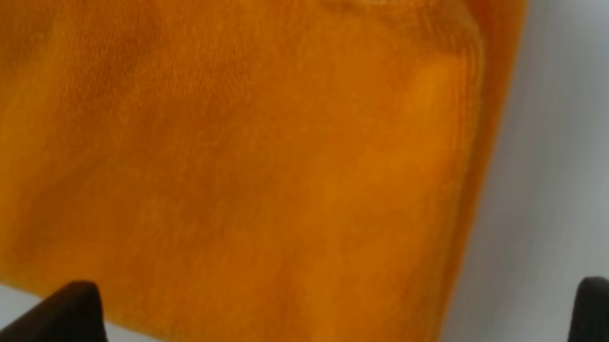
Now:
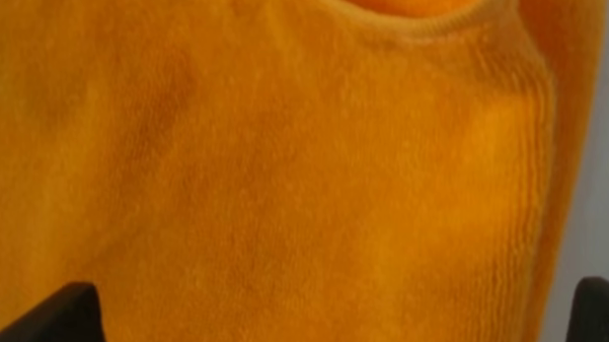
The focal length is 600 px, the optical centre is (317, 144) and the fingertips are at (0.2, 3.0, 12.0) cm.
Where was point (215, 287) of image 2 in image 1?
[170, 219]
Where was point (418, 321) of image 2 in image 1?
[359, 248]
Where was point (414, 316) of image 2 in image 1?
[355, 244]
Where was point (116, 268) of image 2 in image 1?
[73, 198]
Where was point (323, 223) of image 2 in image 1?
[275, 164]
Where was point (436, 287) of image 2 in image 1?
[375, 218]
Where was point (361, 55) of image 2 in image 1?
[319, 15]
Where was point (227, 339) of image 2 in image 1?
[180, 265]
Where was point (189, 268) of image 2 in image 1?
[144, 201]
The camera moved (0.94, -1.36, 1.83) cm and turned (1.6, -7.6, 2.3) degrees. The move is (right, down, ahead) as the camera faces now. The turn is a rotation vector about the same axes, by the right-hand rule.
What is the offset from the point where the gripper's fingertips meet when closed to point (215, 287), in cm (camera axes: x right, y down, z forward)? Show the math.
In image 1: (170, 219)
Lens distortion: small
Without the rotation = (170, 219) rotated by (-1.6, 7.6, -2.3) degrees = (255, 238)
Shift in y = 238 - 287 = -49 px
Pixels from centre = 238 - 144 = 94 px
Depth = (focal length * move down - pixels from centre * move ahead) / shift = (600 * (-1.36) - 94 * 1.83) / (-49) = (-816 - 172.02) / (-49) = -988.02 / (-49) = 20.2 cm
Right of the camera = (x - centre x) * depth / focal length = (215 - 317) * 20.2 / 600 = -3.4 cm
Down from the camera = (y - centre y) * depth / focal length = (287 - 144) * 20.2 / 600 = 4.8 cm
From the fingertips = (right, down, depth) - fingertips = (-3.4, 4.8, 20.2) - (0.2, 3.0, 12.0) = (-3.6, 1.8, 8.2) cm
Between the fingers? no
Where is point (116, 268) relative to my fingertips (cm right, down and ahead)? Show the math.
In image 1: (73, 198)
Lens distortion: small
Without the rotation = (73, 198) rotated by (-1.6, 7.6, -2.3) degrees = (163, 220)
Shift in y = 220 - 268 = -48 px
Pixels from centre = 220 - 144 = 76 px
Depth = (focal length * move down - pixels from centre * move ahead) / shift = (600 * (-1.36) - 76 * 1.83) / (-48) = (-816 - 139.08) / (-48) = -955.08 / (-48) = 19.9 cm
Right of the camera = (x - centre x) * depth / focal length = (116 - 317) * 19.9 / 600 = -6.7 cm
Down from the camera = (y - centre y) * depth / focal length = (268 - 144) * 19.9 / 600 = 4.1 cm
From the fingertips = (right, down, depth) - fingertips = (-6.7, 4.1, 19.9) - (0.2, 3.0, 12.0) = (-6.9, 1.1, 7.9) cm
Between the fingers? no
